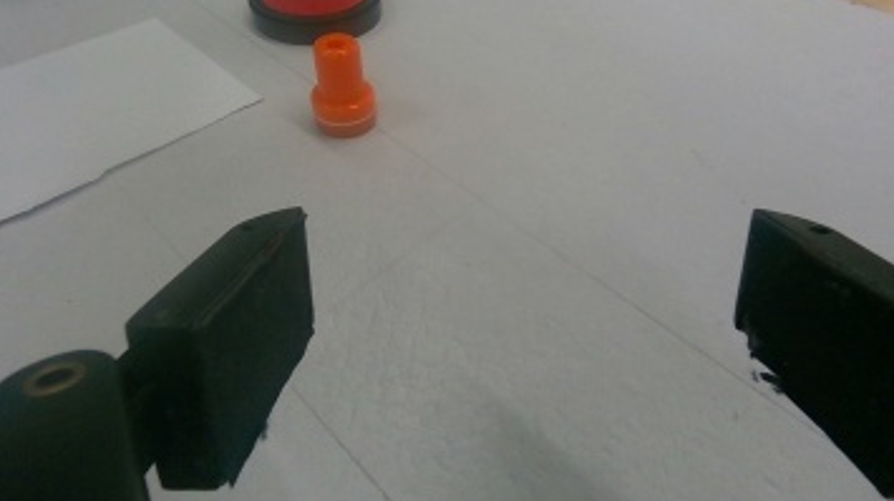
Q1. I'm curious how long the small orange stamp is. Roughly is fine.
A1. 0.04 metres

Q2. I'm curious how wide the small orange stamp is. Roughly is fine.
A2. 0.02 metres

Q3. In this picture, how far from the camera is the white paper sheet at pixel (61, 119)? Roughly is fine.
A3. 0.23 metres

